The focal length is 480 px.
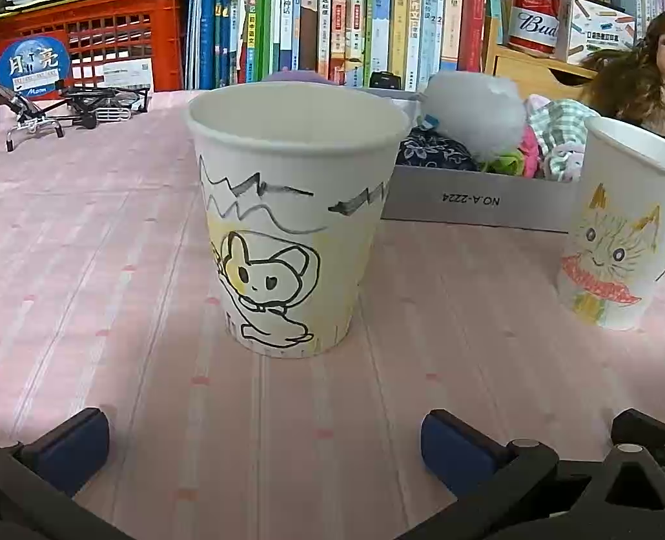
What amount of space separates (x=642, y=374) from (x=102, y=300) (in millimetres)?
252

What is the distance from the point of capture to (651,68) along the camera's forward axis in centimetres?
44.5

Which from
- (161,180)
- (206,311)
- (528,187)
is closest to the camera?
(206,311)

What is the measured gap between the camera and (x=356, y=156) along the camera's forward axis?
0.426 ft

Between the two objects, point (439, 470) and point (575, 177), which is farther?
point (575, 177)

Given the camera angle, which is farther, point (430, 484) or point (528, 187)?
point (528, 187)

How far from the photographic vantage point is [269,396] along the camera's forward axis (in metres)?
0.17

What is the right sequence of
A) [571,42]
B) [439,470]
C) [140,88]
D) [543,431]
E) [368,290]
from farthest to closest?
[571,42]
[140,88]
[368,290]
[543,431]
[439,470]

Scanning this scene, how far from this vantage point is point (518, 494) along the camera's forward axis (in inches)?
2.86

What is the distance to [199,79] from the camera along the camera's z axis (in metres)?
0.53

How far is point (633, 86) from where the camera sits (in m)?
0.46

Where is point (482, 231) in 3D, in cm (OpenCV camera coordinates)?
(9.1, -2.4, 28.2)

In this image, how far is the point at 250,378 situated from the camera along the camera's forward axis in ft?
0.56

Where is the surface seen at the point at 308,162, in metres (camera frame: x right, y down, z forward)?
(-0.006, -0.029, 0.128)

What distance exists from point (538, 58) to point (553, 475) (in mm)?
603

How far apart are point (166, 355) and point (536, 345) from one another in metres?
0.16

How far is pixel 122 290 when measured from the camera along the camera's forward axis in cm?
20.5

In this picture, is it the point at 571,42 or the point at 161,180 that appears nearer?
the point at 161,180

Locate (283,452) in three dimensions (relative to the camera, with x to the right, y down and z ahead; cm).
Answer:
(-1.5, 5.8, 14.5)

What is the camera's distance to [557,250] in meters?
0.28

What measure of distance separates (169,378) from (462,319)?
0.418ft

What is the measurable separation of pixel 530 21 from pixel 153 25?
44.7 cm

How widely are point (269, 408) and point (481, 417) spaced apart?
3.02 inches
